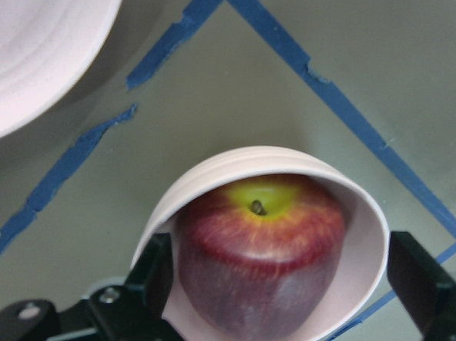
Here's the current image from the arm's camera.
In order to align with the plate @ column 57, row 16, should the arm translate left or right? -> left
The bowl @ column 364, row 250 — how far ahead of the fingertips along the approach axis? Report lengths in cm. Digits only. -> 1.9
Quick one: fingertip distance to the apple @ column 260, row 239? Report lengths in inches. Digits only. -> 0.7
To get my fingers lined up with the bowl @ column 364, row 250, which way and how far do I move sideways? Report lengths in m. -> 0.044 right
